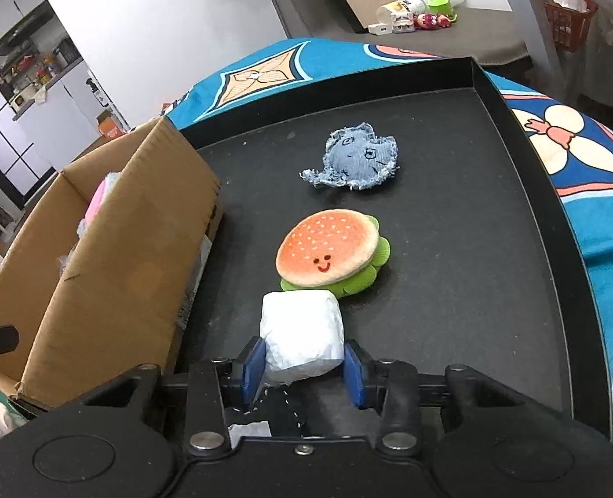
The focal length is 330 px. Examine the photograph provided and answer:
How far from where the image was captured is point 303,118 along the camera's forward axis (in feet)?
1.04

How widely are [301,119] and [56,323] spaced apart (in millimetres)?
284

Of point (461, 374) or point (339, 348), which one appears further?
point (339, 348)

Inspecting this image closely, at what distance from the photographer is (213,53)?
1.31 meters

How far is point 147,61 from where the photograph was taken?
1.18 m

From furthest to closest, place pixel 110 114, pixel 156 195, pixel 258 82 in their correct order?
pixel 110 114, pixel 258 82, pixel 156 195

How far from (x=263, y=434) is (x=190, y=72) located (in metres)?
1.59

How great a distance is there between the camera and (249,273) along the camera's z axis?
21.8 cm

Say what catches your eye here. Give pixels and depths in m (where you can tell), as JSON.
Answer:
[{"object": "black tray", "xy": [493, 250], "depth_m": 0.166}, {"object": "white soft block", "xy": [302, 335], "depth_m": 0.128}, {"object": "burger plush", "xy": [330, 250], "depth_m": 0.165}, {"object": "blue patterned cloth", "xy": [593, 161]}, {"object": "denim plush", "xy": [352, 157], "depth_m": 0.224}, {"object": "box", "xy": [118, 257], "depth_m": 0.149}]

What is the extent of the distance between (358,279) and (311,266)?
0.03m

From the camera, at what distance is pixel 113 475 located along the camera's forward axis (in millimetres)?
38

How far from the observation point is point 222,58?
1347 mm

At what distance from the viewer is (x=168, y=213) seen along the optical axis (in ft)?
0.61

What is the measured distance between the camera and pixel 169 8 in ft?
3.51

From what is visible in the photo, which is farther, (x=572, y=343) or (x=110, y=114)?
(x=110, y=114)

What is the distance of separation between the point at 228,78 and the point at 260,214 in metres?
0.41

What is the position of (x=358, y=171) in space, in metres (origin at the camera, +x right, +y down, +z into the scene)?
(0.036, -0.054, 0.221)

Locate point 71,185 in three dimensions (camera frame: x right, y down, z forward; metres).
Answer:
(-0.228, -0.065, 0.255)
